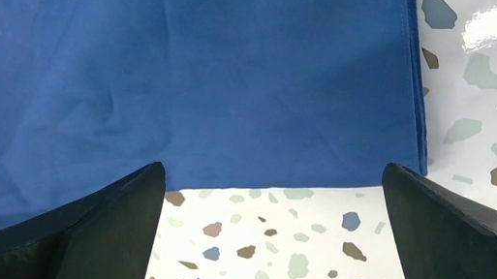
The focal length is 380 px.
Q1. Would lining up on the royal-blue cloth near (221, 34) mean heading right?
A1. no

